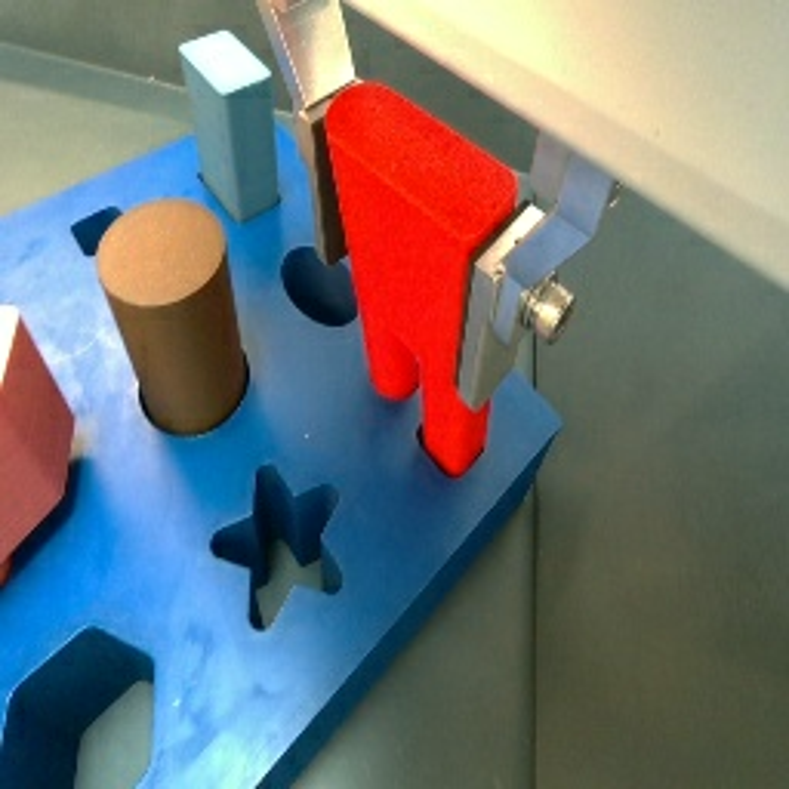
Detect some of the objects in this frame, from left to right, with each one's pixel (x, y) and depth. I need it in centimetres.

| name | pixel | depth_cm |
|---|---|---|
| blue shape sorting board | [121, 587] | 15.5 |
| brown cylinder | [164, 278] | 15.2 |
| light blue rectangular block | [229, 87] | 20.8 |

